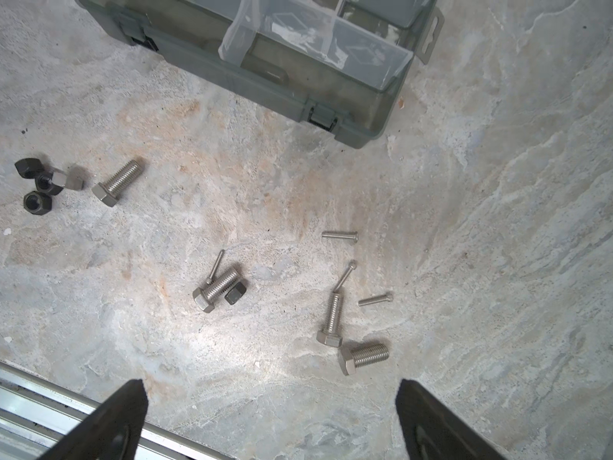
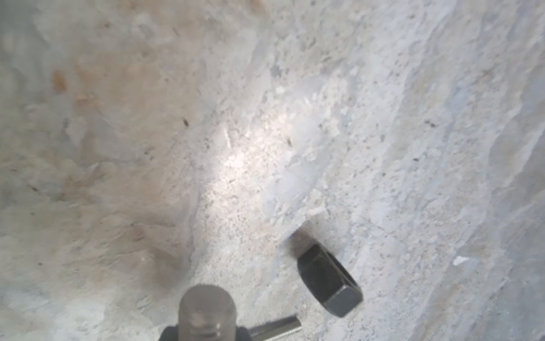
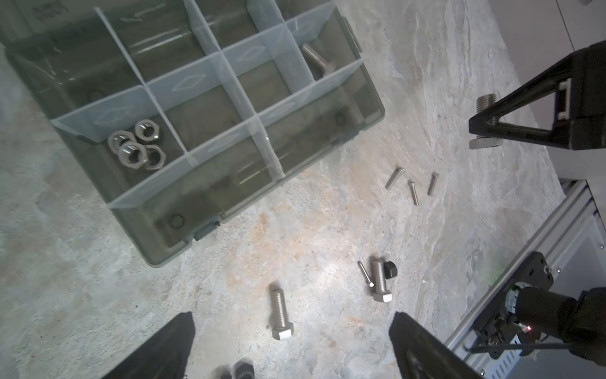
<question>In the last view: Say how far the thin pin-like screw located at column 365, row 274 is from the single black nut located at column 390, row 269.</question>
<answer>1.3 inches</answer>
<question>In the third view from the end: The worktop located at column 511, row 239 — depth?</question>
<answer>12.2 inches</answer>
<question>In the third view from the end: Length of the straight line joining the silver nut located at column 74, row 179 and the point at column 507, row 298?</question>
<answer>18.5 inches</answer>
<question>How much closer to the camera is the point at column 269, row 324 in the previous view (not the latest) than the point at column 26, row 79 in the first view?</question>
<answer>4.4 inches</answer>
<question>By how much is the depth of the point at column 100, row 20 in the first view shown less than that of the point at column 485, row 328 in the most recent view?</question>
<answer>4.8 inches</answer>
